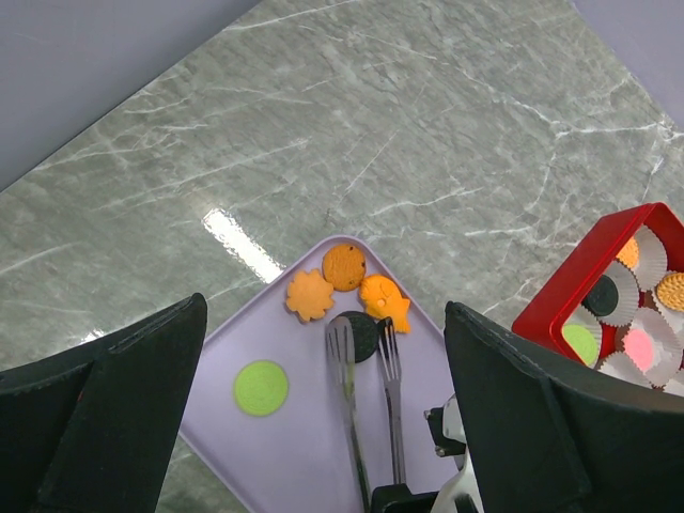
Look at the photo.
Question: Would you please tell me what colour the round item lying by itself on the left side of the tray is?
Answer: It is bright green.

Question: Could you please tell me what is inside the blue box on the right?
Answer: The box on the right is actually red, and it holds round items in white paper cups.

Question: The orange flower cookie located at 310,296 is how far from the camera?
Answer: 36 cm.

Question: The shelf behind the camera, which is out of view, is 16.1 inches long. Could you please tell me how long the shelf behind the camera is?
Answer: 16.1 inches

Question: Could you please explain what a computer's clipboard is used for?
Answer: It temporarily holds copied or cut content so that it can be pasted elsewhere.

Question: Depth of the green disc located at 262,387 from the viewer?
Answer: 35 cm.

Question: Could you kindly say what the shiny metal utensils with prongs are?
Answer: They look like forks.

